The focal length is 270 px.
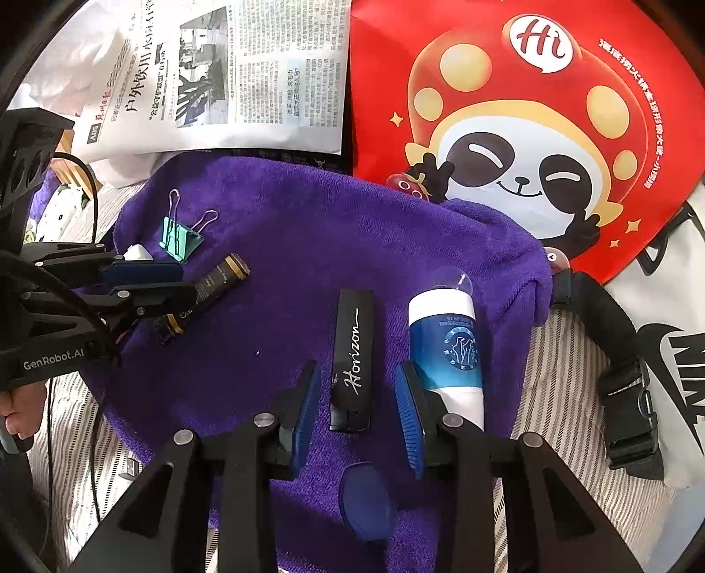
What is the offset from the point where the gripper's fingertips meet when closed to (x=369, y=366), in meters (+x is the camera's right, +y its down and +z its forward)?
(0.004, -0.003, 0.003)

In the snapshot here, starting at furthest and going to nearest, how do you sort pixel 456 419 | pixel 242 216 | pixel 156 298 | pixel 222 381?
1. pixel 242 216
2. pixel 222 381
3. pixel 156 298
4. pixel 456 419

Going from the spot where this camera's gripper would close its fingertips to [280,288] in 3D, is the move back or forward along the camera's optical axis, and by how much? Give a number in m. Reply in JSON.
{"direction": "forward", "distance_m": 0.035}

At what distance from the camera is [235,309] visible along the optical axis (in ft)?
0.52

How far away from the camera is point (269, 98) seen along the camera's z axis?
14.1cm

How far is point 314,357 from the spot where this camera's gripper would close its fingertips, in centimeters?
3.0

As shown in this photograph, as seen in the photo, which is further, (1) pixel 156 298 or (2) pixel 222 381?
(2) pixel 222 381

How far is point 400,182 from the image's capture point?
0.556ft

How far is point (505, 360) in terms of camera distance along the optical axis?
4.71 inches

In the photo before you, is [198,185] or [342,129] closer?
[342,129]

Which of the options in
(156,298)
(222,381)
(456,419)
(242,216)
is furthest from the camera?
(242,216)

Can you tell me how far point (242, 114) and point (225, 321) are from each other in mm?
150

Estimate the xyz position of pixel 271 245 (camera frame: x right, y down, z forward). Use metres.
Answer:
(-0.061, -0.038, 0.180)

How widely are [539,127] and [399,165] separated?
0.09 m

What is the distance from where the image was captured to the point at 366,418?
0.396ft

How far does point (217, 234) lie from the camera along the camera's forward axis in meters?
0.19

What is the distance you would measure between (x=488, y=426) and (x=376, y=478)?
0.06 metres

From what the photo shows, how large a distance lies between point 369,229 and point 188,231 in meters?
0.13

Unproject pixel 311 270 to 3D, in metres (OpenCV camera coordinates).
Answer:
(-0.030, -0.018, 0.169)

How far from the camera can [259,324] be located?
153mm

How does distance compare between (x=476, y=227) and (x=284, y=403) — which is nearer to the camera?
(x=284, y=403)

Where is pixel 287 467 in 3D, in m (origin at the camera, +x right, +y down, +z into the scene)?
(-0.020, 0.047, 0.063)

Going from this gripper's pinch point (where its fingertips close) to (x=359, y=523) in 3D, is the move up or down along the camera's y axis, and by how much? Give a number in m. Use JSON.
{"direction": "down", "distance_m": 0.050}

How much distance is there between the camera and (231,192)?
198mm

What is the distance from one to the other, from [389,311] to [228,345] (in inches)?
3.86

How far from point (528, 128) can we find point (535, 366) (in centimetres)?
14.3

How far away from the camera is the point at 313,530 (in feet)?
0.32
